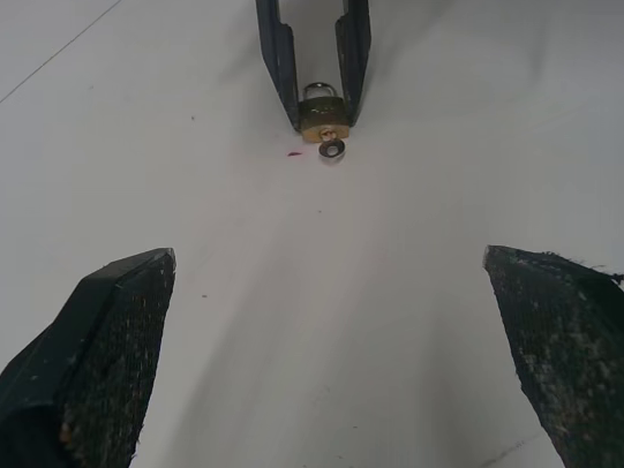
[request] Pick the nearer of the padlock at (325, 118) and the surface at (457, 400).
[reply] the surface at (457, 400)
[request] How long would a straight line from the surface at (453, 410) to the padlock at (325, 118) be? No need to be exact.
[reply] 144 mm
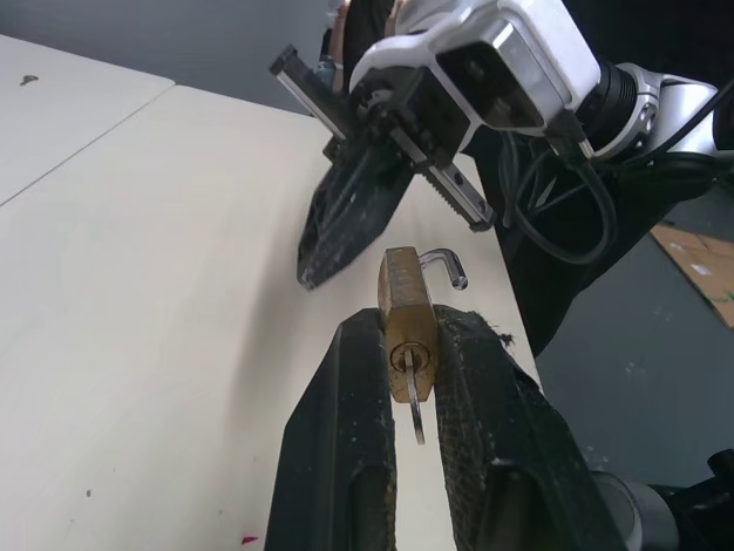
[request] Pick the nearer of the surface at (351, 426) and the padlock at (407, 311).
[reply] the surface at (351, 426)
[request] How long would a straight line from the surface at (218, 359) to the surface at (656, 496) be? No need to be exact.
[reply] 369 mm
